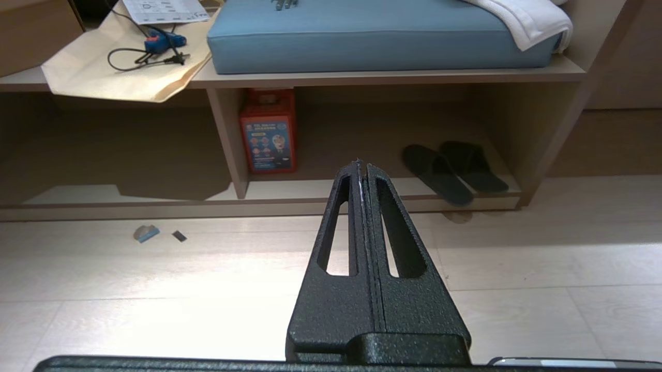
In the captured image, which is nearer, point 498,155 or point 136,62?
point 136,62

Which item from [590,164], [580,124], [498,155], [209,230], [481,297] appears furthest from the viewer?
[580,124]

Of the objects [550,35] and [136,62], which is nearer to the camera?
[550,35]

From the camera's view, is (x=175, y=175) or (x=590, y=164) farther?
(x=590, y=164)

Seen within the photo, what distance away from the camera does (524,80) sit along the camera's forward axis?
2.351ft

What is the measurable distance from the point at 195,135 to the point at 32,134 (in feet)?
1.897

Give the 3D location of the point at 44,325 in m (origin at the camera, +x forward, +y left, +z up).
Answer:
(0.761, 0.657, -0.312)

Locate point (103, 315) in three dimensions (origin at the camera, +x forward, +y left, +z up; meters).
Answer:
(0.776, 0.533, -0.296)

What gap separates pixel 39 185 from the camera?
983 mm

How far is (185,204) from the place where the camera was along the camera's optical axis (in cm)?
94.4

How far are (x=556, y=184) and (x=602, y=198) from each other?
12.9 cm

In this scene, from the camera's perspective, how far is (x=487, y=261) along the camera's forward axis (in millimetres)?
875

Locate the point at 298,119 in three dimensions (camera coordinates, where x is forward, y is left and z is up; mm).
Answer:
(1216, 123, 251)

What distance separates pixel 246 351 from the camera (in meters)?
0.718

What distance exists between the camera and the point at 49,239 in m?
0.936

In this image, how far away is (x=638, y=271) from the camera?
851 mm

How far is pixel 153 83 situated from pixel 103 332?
563 mm

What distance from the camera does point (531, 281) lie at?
83.2 centimetres

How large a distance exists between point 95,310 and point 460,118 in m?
1.231

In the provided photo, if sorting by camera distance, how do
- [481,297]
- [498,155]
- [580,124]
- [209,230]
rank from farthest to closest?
[580,124] → [498,155] → [209,230] → [481,297]

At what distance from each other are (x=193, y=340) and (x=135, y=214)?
1.428 ft

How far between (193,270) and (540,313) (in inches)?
33.30

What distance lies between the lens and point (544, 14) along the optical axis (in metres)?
0.657
